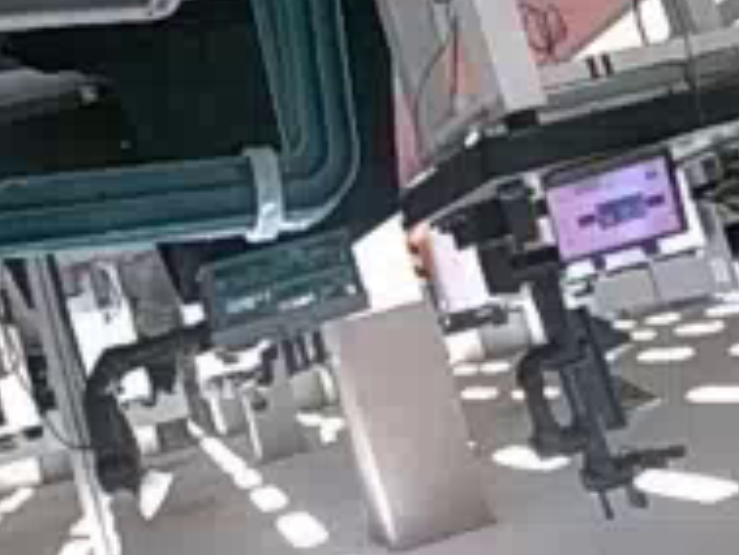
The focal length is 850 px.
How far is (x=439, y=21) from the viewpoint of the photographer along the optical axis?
2.34 m

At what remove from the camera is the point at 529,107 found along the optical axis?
1.86 metres

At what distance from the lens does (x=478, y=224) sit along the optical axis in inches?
91.06

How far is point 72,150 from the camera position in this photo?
262.1cm

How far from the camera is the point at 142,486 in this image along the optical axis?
267.1cm

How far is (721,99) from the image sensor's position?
214.6cm

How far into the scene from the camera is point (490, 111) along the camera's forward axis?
76.98 inches

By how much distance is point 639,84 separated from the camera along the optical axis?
2056mm

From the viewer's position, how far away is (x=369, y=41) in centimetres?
258.0
